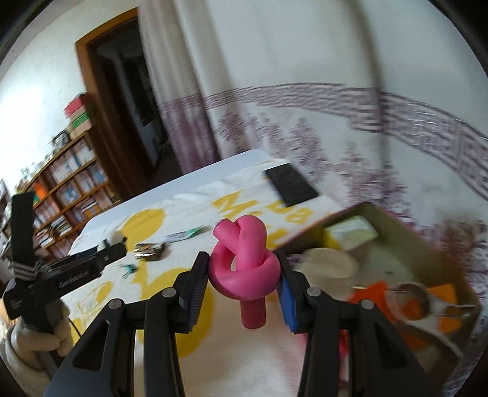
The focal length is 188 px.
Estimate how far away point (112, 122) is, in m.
1.34
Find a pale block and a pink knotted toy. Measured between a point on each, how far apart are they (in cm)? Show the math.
Pale block: pixel (351, 234), depth ≈ 20.0 cm
Pink knotted toy: pixel (244, 265), depth ≈ 10.0 cm
Offset across the image ≈ 13.4 cm
Depth offset = 20.0 - 10.0 = 10.0 cm
Total distance = √(offset across the image² + depth offset²) = √(13.4² + 10.0²) = 16.7 cm
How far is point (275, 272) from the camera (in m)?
0.10
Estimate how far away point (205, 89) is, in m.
0.56
